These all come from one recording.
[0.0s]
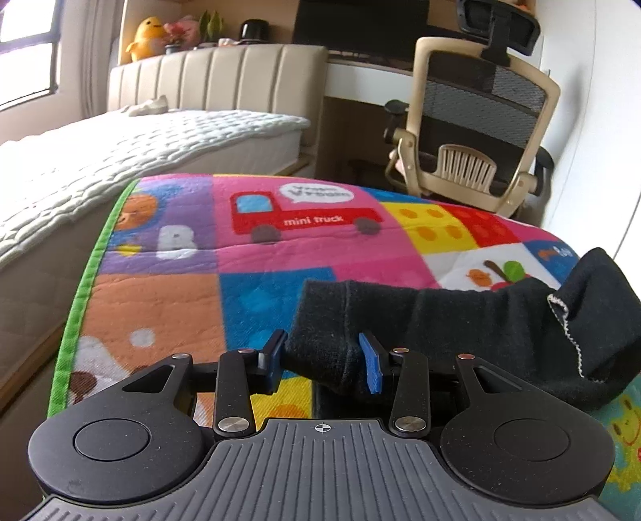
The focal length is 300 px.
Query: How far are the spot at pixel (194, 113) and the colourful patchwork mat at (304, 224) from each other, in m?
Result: 1.176 metres
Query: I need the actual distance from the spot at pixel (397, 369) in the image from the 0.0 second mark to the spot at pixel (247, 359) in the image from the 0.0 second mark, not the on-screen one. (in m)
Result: 0.052 metres
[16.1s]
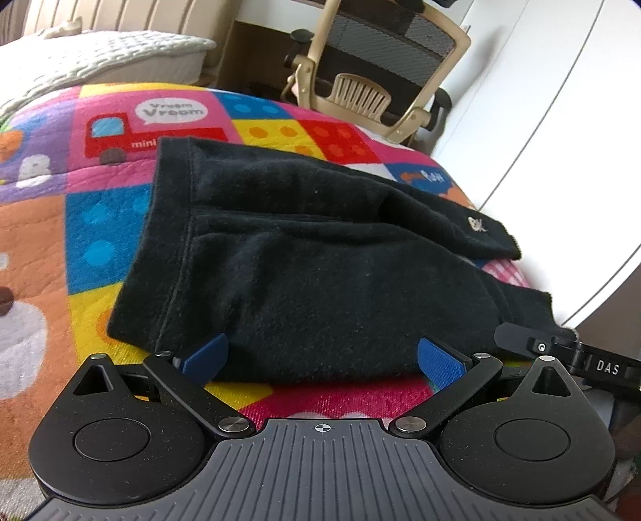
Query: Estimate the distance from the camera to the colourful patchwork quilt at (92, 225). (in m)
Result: 0.173 metres
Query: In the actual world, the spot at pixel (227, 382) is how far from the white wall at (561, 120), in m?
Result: 0.707 metres
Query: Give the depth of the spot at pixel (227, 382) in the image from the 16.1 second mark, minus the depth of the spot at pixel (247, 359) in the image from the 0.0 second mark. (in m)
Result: 0.046 metres
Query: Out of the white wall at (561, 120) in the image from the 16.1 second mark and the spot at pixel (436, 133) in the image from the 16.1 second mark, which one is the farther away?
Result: the spot at pixel (436, 133) in the image from the 16.1 second mark
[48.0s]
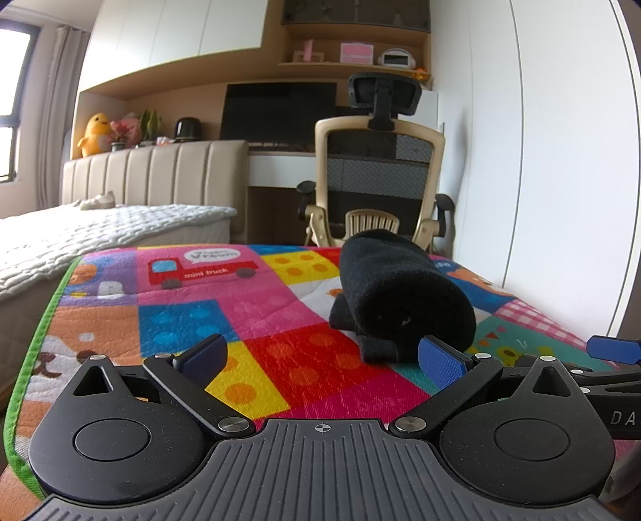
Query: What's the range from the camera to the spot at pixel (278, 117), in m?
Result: 1.638 metres
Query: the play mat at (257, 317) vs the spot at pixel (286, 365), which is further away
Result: the play mat at (257, 317)
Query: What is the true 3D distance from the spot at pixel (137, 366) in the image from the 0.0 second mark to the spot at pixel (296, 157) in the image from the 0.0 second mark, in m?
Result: 1.148 metres
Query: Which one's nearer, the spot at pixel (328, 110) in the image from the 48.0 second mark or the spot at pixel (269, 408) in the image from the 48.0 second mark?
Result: the spot at pixel (269, 408) in the image from the 48.0 second mark
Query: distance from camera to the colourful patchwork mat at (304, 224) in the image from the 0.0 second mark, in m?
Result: 0.299 metres
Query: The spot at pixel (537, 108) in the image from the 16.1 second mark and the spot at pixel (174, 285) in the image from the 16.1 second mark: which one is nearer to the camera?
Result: the spot at pixel (174, 285) in the image from the 16.1 second mark
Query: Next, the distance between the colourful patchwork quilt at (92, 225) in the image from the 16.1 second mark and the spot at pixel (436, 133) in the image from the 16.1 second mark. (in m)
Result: 1.120 metres
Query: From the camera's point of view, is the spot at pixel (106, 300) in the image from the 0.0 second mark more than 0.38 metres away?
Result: no
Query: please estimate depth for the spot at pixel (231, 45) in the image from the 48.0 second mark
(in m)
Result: 1.243 metres
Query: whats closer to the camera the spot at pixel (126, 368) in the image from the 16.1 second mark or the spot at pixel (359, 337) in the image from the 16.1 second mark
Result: the spot at pixel (126, 368) in the image from the 16.1 second mark
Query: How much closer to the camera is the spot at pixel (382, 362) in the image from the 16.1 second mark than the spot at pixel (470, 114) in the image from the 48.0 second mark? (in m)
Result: 0.714 metres
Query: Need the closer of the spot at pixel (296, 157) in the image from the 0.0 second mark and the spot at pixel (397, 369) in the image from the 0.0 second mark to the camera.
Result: the spot at pixel (397, 369) in the image from the 0.0 second mark
